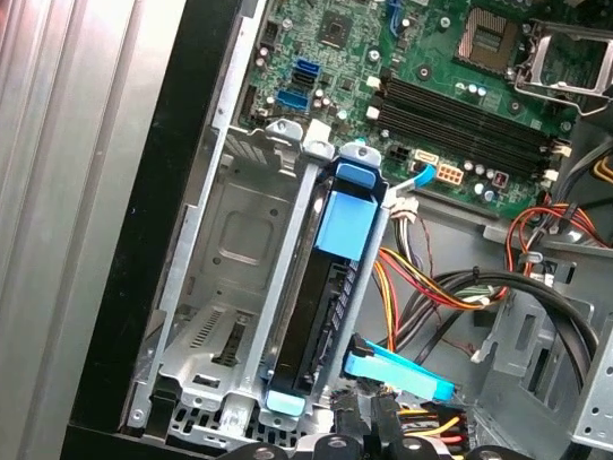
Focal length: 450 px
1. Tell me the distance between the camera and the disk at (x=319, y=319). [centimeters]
21 cm
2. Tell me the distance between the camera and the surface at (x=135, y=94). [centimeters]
35 cm
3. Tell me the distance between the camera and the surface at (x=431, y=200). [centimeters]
36 cm
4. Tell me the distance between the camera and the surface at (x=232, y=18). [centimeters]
18 cm
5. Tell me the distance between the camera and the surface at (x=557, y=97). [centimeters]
34 cm
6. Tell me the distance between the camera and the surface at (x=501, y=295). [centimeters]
32 cm
